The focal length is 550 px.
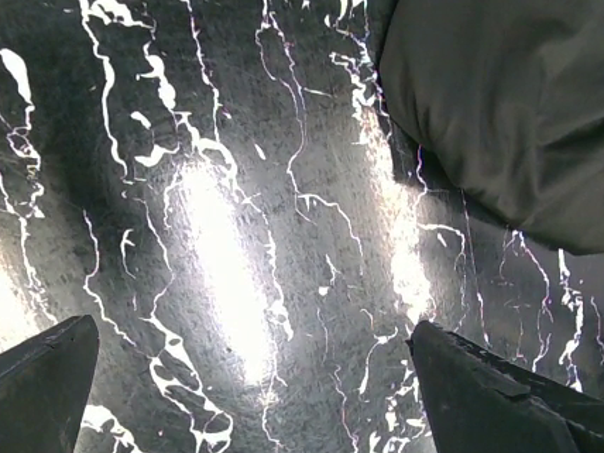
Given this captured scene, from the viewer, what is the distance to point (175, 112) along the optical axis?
300mm

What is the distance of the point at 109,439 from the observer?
307mm

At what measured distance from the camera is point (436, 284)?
38.1 centimetres

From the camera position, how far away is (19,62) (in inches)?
10.56

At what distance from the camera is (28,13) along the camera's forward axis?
268 millimetres

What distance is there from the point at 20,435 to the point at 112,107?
0.226 meters

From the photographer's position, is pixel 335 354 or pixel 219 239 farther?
pixel 335 354

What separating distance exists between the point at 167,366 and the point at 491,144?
0.232 meters

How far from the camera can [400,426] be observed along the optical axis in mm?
384

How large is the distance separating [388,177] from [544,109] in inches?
3.85

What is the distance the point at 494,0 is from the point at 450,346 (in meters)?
0.279

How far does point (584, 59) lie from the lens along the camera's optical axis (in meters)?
0.341

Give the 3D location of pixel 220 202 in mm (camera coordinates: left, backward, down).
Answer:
(47, -316, -14)

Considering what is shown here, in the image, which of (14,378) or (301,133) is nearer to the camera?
(14,378)

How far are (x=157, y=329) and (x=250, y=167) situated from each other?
0.355 ft

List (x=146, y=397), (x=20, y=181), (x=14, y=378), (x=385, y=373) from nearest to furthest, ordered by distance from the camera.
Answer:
1. (x=14, y=378)
2. (x=20, y=181)
3. (x=146, y=397)
4. (x=385, y=373)

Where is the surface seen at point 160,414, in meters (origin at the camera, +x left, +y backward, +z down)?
(0.085, -0.317, 0.112)

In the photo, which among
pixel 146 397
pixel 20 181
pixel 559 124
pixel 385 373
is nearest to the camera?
pixel 20 181

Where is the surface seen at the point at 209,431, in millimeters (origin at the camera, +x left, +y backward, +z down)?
(57, -331, 127)

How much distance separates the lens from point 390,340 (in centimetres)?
37.2

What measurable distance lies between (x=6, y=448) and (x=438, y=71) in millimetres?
314

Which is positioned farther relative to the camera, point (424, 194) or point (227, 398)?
point (424, 194)

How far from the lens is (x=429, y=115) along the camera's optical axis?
0.337 metres
